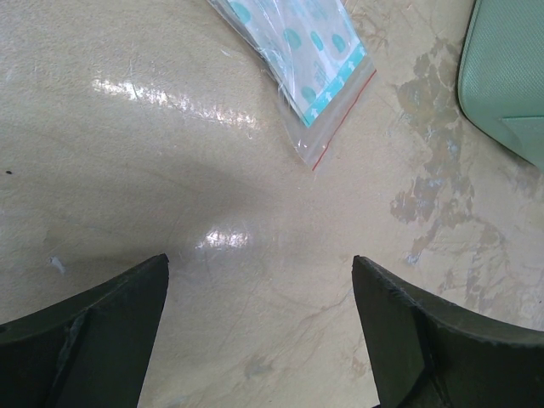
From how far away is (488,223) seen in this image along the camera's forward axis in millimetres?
352

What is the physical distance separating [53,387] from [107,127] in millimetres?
104

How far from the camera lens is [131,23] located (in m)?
0.138

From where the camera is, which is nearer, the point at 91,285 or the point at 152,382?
the point at 91,285

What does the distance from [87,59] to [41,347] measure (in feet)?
0.373

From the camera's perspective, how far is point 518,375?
1.99 inches

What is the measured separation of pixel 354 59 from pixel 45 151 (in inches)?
6.82

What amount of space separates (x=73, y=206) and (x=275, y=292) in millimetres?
123

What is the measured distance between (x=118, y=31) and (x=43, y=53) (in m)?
0.030

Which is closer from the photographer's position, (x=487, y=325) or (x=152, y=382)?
(x=487, y=325)

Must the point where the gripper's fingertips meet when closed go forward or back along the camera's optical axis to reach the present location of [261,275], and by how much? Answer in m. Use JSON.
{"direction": "forward", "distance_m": 0.052}

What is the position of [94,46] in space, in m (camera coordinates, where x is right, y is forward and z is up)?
(-0.074, 0.133, 0.065)

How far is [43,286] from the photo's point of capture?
13.9cm

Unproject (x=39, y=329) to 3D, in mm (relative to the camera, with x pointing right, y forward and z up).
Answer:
(-52, 72, -27)

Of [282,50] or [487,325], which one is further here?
[282,50]

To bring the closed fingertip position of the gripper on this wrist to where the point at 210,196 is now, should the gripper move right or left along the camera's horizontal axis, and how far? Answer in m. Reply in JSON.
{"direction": "left", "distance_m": 0.027}

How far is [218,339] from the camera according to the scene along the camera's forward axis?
0.192 meters

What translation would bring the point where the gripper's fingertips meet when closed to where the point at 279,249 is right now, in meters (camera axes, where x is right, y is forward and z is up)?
(0.009, 0.056, -0.002)

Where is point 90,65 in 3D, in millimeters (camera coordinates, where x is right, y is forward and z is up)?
(-76, 133, 57)

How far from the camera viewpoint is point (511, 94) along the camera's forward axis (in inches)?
9.55

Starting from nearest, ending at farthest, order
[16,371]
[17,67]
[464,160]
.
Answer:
[16,371], [17,67], [464,160]

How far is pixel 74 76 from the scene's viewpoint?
131mm

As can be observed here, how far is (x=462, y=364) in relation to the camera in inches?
2.47

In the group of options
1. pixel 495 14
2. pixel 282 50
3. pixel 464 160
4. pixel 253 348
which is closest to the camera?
pixel 282 50

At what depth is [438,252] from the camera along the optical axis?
308mm

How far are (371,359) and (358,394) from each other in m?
0.193

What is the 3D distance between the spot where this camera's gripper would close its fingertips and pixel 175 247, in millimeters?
48
